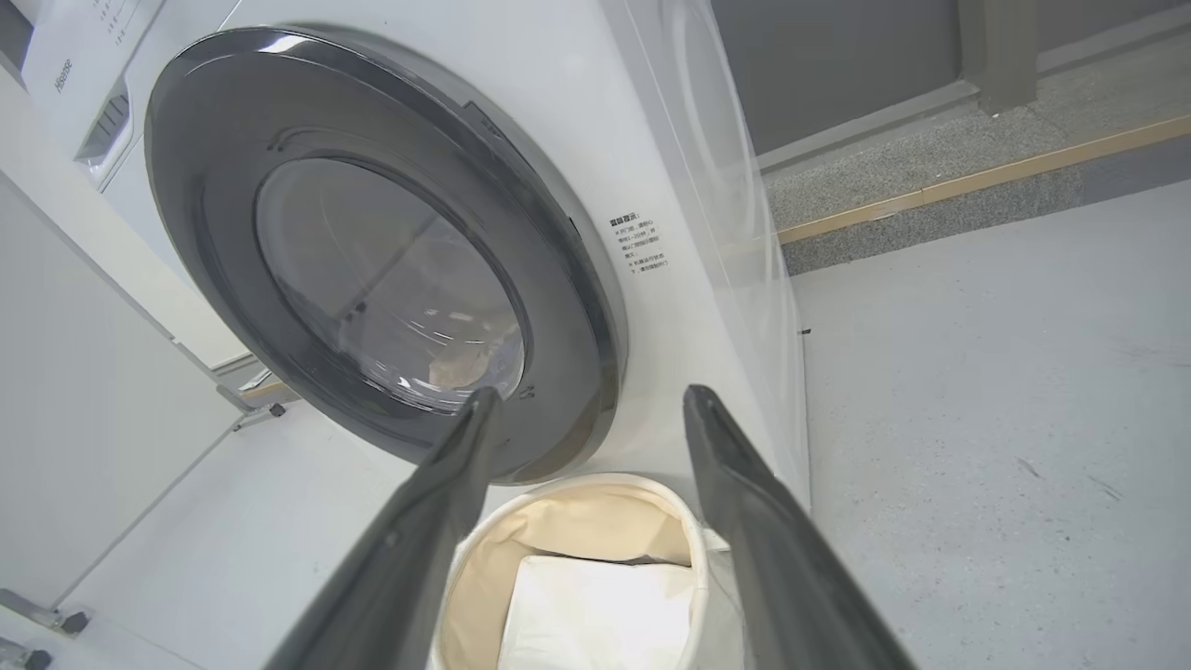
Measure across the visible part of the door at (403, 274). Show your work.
True size ≈ 43.5 cm
Endpoints: (206, 36), (561, 466)
Size in the image = sqrt((561 - 206)^2 + (466 - 36)^2) = 558 px
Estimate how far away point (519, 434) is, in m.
0.483
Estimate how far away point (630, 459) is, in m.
0.513
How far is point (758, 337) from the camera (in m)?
0.469
